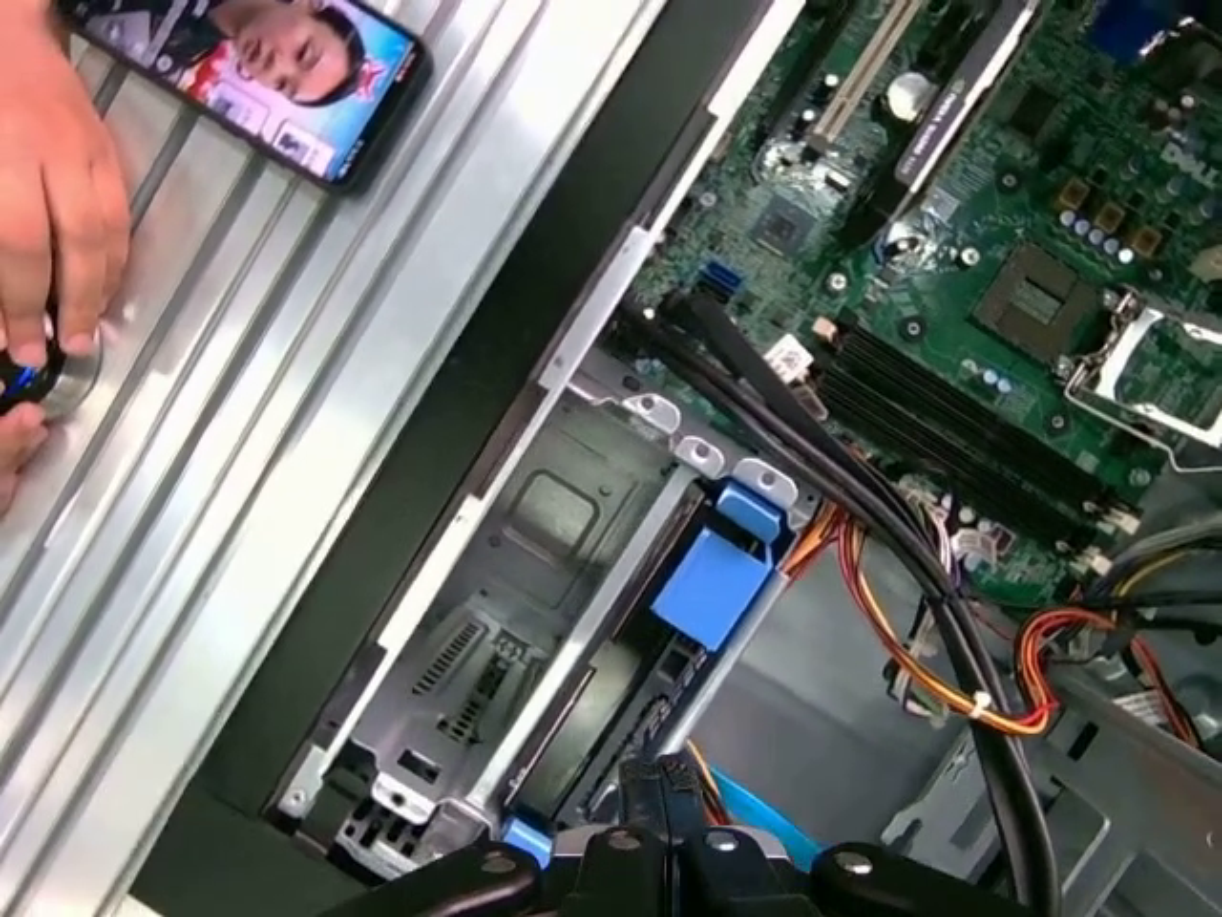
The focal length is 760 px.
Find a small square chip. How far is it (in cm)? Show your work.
Position in the image: (783, 228)
Edge pixels: (762, 215), (805, 241)
Apparent span = √((805 − 762)² + (241 − 215)²) = 50 px
Actual span ≈ 2.1 cm
Depth = focal length × actual span ÷ apparent span = 760 × 2.1 ÷ 50 = 31.9 cm
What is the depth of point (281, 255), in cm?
35.1
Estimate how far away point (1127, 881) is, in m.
0.23
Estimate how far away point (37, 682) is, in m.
0.37
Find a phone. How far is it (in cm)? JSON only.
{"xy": [316, 81], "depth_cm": 33.3}
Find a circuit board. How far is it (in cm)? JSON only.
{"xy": [1075, 190], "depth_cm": 31.4}
